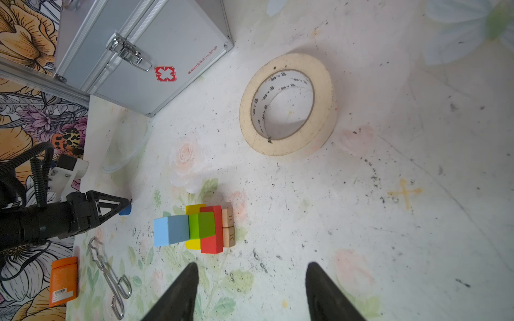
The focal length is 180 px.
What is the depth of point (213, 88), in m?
0.327
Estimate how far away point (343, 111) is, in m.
0.208
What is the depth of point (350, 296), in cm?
18.3
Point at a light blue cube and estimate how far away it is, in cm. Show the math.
Position in the image: (170, 226)
Edge pixels: (154, 232), (188, 229)
Size in pixels = √((188 − 154)² + (232 − 229)²) = 34 px
Real size ≈ 4.0 cm
Depth = focal length × real size / size in pixels = 180 × 4.0 / 34 = 21.2 cm
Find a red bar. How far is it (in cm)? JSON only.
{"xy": [211, 243], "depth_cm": 24.7}
